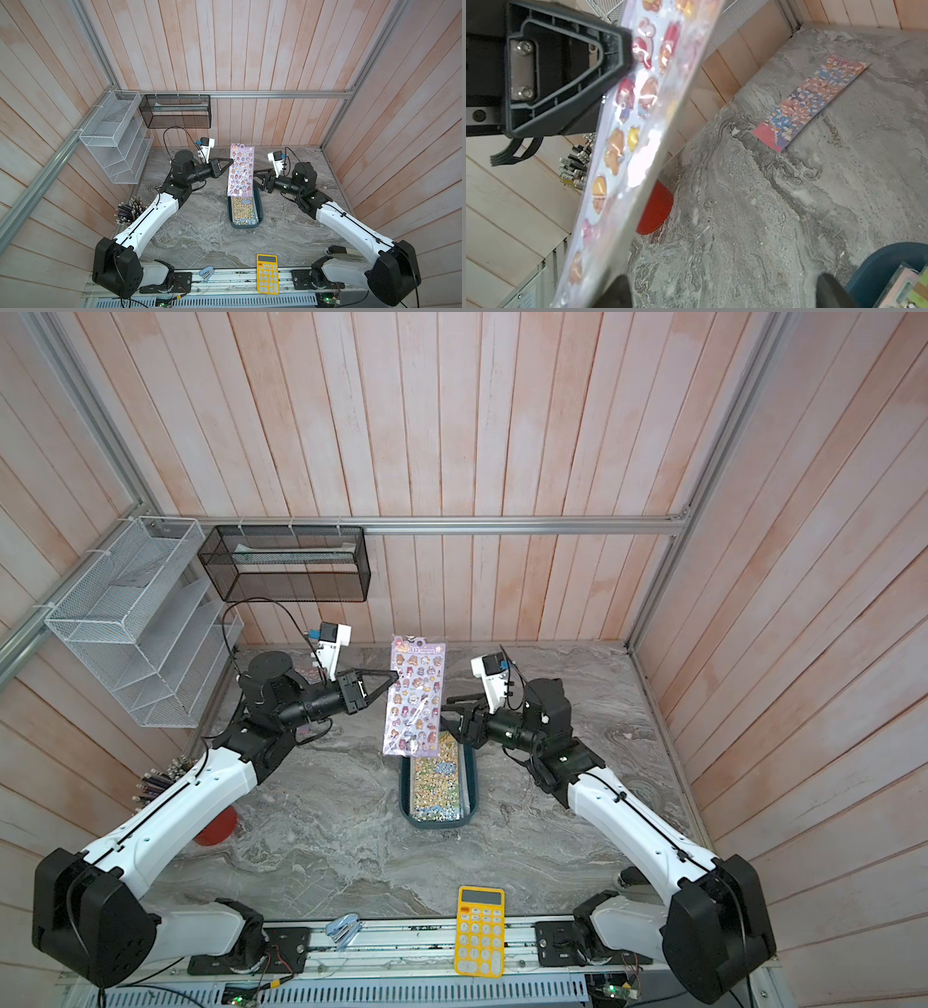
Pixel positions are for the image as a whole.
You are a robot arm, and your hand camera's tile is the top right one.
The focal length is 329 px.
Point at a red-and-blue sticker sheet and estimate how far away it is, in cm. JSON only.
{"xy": [812, 102], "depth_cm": 60.4}
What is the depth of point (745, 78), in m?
0.808
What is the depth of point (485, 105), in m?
0.169
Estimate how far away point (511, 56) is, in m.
0.159
